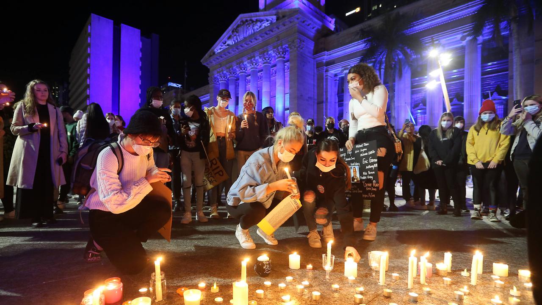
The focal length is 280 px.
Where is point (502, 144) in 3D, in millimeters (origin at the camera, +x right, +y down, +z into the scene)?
(4109, -147, 5035)

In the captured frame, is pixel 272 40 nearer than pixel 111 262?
No

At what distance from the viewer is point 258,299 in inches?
77.7

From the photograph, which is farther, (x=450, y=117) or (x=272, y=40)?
(x=272, y=40)

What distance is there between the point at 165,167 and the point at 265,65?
31715 millimetres

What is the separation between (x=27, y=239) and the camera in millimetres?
3551

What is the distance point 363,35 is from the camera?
80.9 ft

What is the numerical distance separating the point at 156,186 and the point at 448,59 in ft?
93.6

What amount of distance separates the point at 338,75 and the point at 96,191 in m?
31.7

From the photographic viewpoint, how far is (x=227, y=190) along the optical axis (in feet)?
20.0

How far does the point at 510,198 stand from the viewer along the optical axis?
5.12m

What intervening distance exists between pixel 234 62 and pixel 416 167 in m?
35.1

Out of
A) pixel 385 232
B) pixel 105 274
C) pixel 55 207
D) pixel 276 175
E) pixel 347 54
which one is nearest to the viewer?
pixel 105 274

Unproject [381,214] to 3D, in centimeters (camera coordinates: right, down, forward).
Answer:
(215, 121, 552)

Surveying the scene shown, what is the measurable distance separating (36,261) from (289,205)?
99.6 inches

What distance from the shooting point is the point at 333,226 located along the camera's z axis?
14.7 ft

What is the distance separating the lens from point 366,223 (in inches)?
191

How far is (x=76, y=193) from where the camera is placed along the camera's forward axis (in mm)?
2430

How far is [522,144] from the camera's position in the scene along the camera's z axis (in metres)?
4.57

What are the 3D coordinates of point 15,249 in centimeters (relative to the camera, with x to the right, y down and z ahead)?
(-285, 108, 316)

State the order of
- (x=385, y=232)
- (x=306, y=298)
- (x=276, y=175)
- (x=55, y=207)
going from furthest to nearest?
(x=55, y=207) → (x=385, y=232) → (x=276, y=175) → (x=306, y=298)

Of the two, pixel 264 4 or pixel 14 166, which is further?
pixel 264 4

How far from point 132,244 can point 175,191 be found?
11.9 feet
